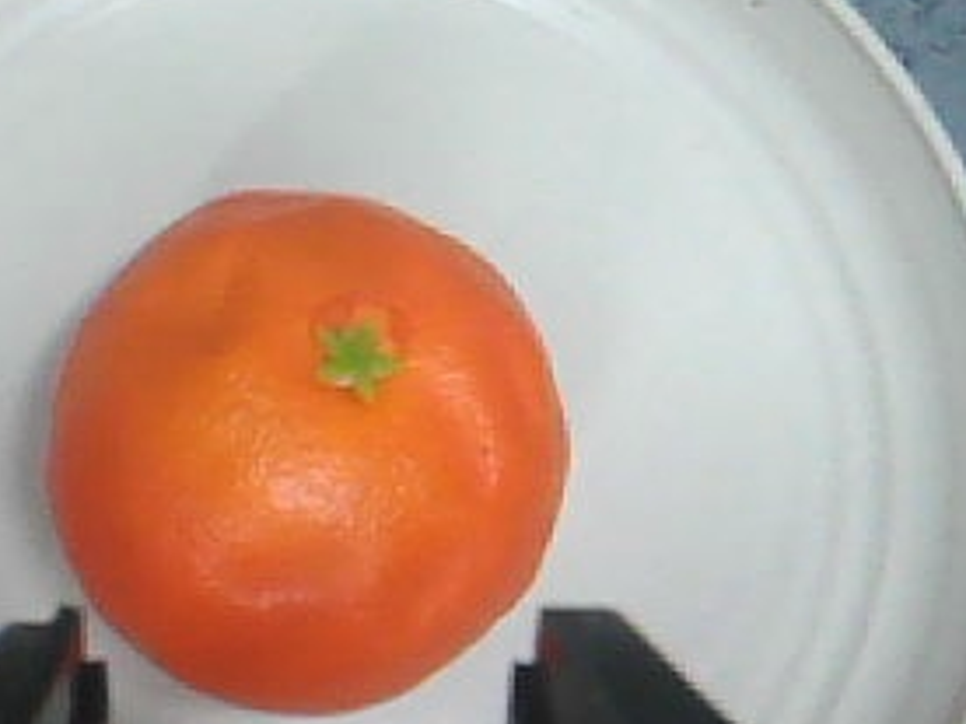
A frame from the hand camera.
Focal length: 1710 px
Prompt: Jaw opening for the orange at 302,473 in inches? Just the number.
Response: 2.7

